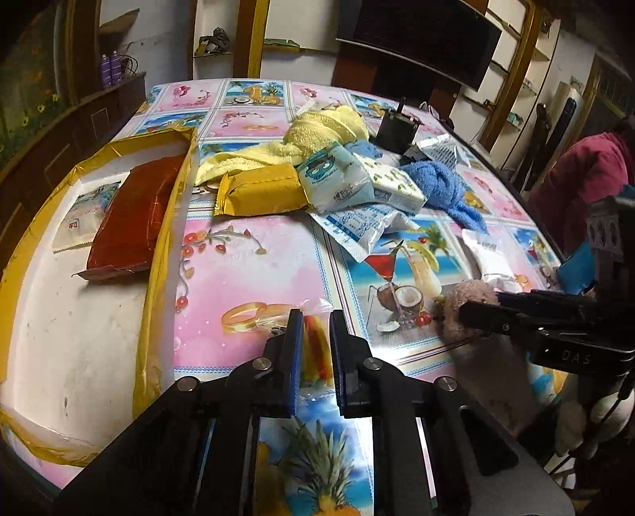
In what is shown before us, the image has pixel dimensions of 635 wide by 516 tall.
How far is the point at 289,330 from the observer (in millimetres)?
99

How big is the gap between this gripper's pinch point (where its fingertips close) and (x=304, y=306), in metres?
0.030

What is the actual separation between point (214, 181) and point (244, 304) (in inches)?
5.63

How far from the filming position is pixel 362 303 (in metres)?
0.169

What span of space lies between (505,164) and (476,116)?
2.209 ft

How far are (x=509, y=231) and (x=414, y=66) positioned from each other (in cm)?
167.8

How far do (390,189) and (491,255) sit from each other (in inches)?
5.74

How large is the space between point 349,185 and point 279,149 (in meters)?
0.103

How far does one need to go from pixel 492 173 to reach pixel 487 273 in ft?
1.252

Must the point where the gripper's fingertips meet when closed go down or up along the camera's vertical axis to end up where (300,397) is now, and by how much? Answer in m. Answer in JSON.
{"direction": "down", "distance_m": 0.042}

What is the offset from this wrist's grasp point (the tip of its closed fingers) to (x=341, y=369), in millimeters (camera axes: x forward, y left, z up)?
(-53, -9, -2)

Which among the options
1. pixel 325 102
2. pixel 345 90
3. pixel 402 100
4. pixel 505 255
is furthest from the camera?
pixel 345 90

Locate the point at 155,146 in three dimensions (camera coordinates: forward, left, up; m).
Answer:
(0.206, 0.175, 0.125)

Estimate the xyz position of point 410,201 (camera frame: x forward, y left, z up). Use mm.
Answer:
(214, -90, 55)

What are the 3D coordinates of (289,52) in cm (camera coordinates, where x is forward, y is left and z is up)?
(109.9, 15.7, 127.1)

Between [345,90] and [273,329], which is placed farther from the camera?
[345,90]

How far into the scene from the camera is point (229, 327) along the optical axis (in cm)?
14.1

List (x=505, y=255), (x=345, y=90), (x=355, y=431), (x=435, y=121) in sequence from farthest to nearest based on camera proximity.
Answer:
1. (x=435, y=121)
2. (x=345, y=90)
3. (x=505, y=255)
4. (x=355, y=431)

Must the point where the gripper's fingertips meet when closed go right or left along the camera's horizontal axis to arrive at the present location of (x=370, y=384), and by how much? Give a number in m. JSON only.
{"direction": "right", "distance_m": 0.018}

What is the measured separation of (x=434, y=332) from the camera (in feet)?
0.529

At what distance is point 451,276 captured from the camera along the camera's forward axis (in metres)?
0.201

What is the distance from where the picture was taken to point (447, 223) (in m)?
0.251

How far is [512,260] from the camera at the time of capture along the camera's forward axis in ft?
0.784

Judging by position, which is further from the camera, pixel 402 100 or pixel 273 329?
pixel 402 100

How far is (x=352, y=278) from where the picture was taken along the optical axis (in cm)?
18.1

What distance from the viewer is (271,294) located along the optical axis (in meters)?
0.161

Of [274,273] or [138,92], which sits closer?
[274,273]
